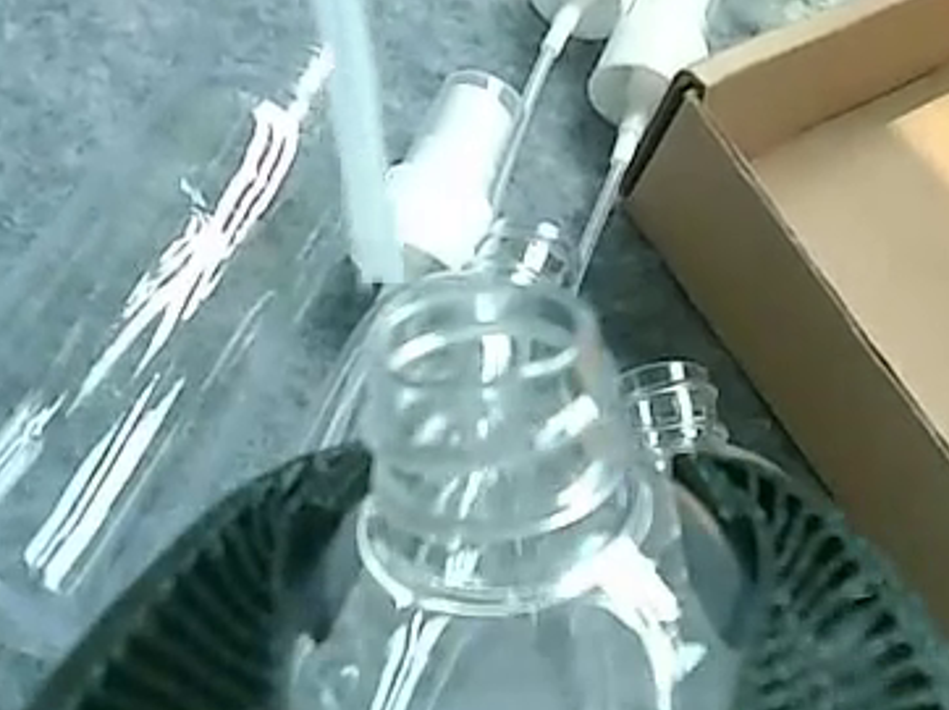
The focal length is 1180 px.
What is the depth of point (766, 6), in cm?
29.1
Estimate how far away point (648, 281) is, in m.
0.24
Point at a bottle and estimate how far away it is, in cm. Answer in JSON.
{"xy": [58, 451], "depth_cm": 19.3}
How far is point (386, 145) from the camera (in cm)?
24.0
